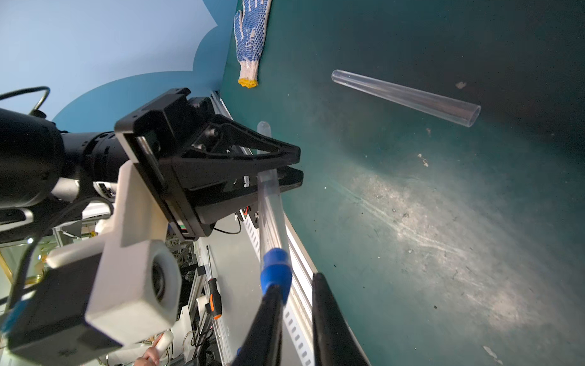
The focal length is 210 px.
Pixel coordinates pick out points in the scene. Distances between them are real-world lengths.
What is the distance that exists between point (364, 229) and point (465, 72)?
15.8 centimetres

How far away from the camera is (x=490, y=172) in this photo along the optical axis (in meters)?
0.152

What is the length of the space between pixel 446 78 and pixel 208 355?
992mm

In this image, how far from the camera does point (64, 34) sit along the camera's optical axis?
0.409 meters

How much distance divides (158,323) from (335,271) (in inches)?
8.85

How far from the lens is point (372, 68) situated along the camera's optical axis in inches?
8.45

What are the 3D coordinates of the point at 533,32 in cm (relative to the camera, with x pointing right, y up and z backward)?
(15.3, 8.9, -12.8)

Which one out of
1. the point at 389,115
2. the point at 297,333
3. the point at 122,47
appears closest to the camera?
the point at 389,115

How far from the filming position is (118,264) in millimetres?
90

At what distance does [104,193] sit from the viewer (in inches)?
6.66

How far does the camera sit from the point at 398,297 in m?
0.215

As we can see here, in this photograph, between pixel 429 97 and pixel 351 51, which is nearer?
pixel 429 97

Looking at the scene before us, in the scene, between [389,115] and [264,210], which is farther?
[389,115]

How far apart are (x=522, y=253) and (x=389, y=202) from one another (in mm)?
93

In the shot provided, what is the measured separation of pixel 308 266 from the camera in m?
0.320

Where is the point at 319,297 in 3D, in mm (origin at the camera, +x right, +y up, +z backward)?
(10, -38, -80)

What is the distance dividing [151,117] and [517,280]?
0.857 ft

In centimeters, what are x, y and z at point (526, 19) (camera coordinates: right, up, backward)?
(15.0, 9.7, -12.9)

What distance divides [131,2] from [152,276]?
22.54 inches

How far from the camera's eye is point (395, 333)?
0.221 m

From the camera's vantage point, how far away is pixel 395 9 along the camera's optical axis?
191 mm

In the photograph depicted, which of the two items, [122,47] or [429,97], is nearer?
[429,97]

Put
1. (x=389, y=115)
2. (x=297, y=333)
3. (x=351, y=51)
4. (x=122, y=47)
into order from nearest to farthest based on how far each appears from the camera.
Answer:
(x=389, y=115)
(x=351, y=51)
(x=297, y=333)
(x=122, y=47)
